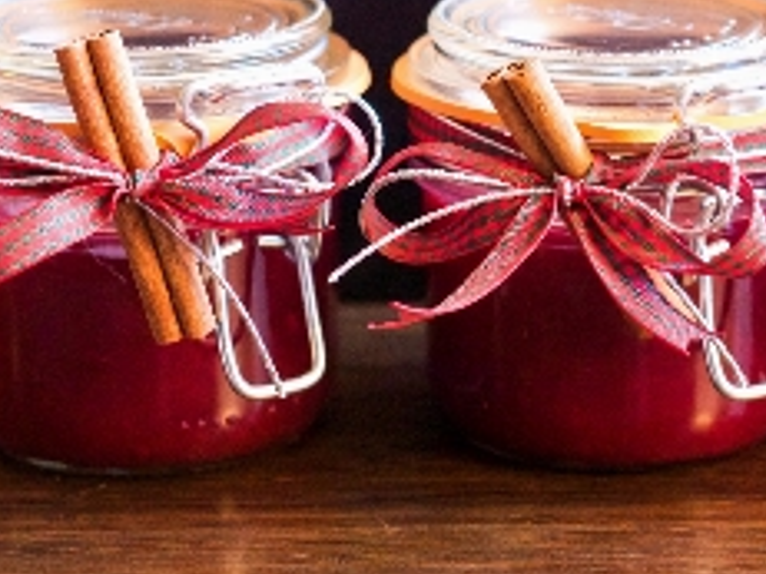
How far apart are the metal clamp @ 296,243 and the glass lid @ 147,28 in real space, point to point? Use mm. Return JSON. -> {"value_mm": 68}
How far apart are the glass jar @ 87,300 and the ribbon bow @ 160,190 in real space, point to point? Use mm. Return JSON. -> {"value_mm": 38}
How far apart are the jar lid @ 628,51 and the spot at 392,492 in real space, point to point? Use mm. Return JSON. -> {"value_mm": 115}
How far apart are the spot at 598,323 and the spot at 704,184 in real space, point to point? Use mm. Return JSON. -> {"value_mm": 43}
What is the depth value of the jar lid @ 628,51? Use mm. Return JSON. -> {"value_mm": 722}
